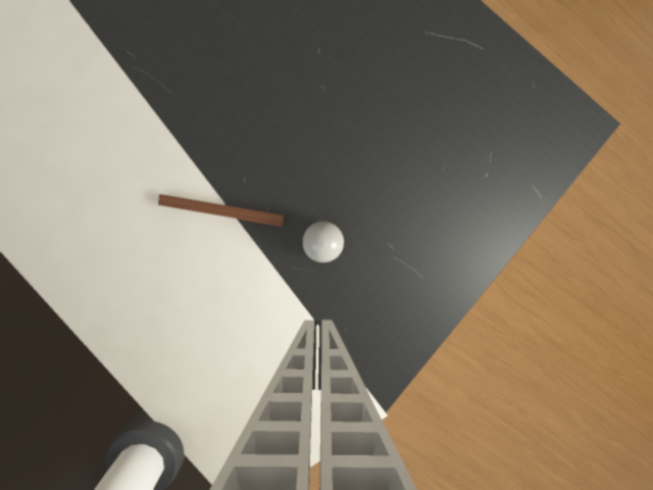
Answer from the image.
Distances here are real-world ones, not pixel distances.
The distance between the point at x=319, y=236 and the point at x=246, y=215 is 9.3 cm.
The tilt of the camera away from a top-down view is 9 degrees.
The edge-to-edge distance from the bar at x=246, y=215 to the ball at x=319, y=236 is 2.9 cm.
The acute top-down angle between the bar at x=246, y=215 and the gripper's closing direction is 9 degrees.
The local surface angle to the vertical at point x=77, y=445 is 0 degrees.
